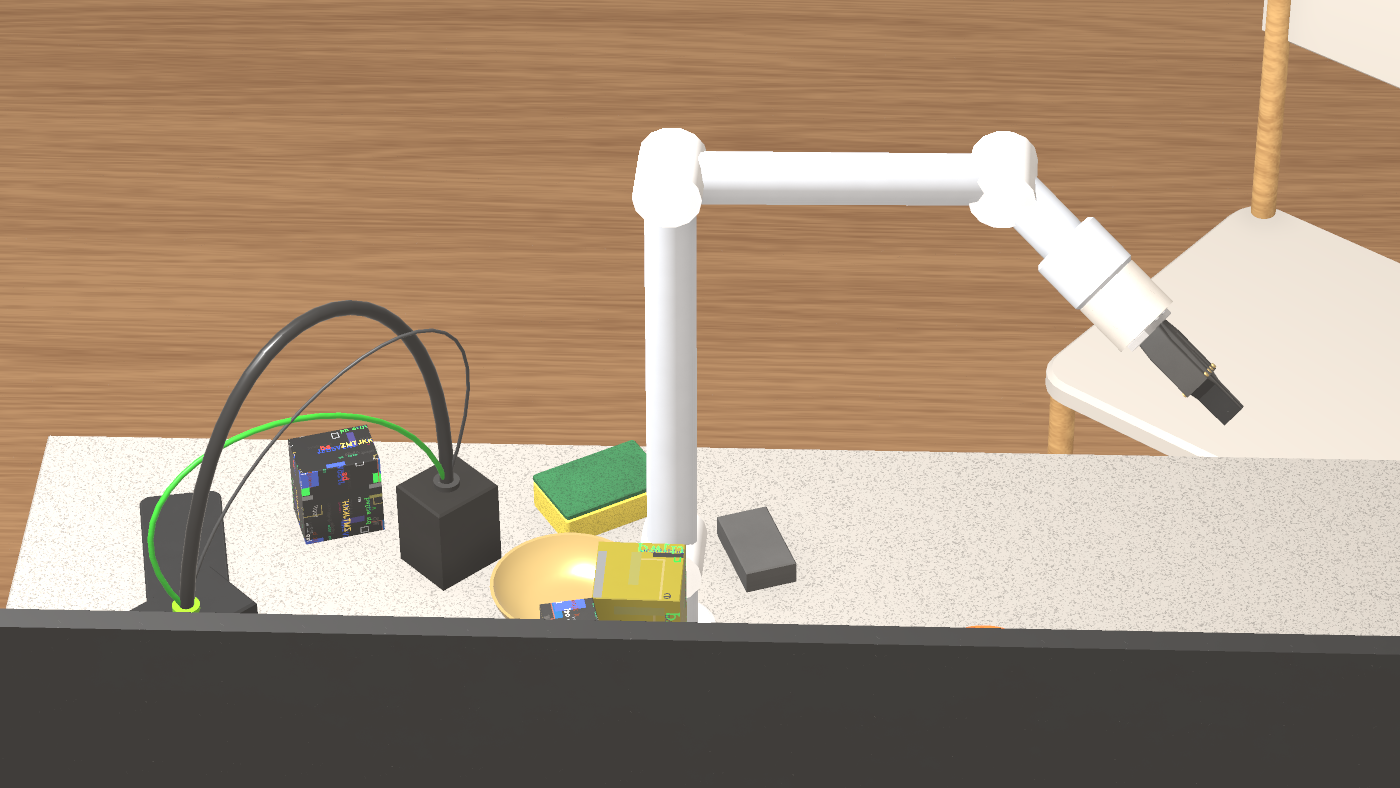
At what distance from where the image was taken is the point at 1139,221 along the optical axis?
5.860m

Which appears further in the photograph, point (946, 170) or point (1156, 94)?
point (1156, 94)

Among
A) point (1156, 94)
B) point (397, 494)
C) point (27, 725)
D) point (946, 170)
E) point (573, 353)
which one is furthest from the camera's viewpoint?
point (1156, 94)

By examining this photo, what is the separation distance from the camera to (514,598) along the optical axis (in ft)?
12.816

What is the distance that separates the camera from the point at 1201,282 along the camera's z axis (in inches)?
196.46

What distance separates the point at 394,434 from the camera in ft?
18.142

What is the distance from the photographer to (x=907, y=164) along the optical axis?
3.617 metres

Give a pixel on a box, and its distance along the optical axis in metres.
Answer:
[336,484], 3.949 metres

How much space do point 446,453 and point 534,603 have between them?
152 mm

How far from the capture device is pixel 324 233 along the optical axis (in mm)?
5858

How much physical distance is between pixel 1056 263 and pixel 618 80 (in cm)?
253.8

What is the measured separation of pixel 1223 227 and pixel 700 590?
4.376 feet

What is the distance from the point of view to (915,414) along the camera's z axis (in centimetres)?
555.0

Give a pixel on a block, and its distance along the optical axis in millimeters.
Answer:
[756, 549], 3934 millimeters

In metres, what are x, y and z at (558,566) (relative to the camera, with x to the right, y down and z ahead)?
(-0.123, 0.150, 3.938)

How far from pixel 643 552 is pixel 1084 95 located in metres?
2.557

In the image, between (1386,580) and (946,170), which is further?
(1386,580)

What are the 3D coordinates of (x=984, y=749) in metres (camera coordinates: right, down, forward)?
(0.206, 0.258, 3.278)

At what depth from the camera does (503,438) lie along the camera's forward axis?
18.115ft
